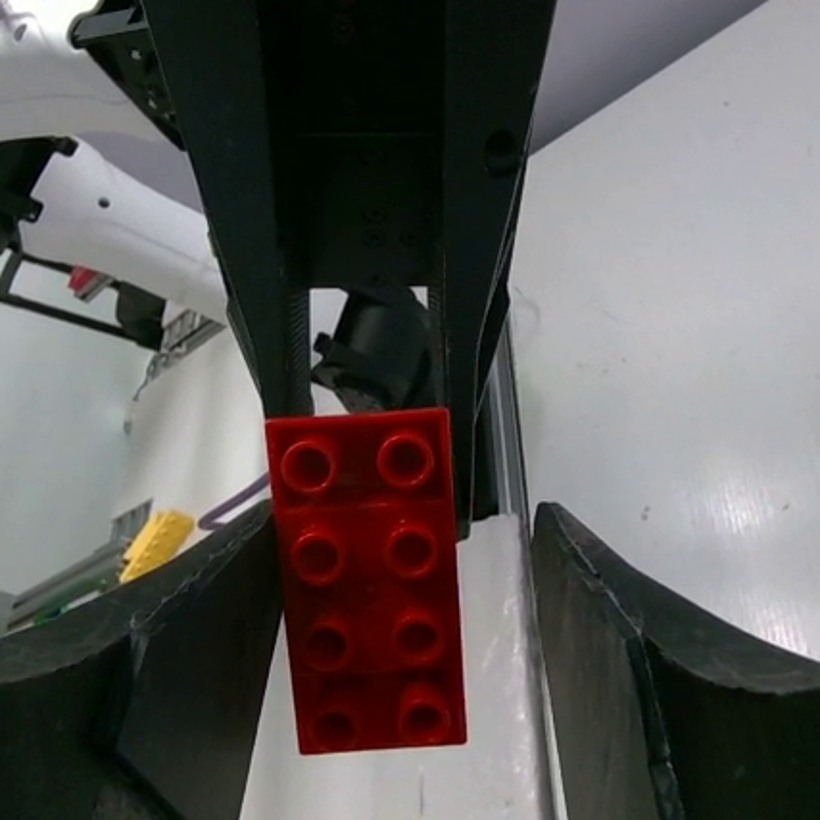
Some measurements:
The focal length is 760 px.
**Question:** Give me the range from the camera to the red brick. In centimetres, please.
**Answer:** About 12.9 cm.

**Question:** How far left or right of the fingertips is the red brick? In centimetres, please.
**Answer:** 0.5 cm to the left.

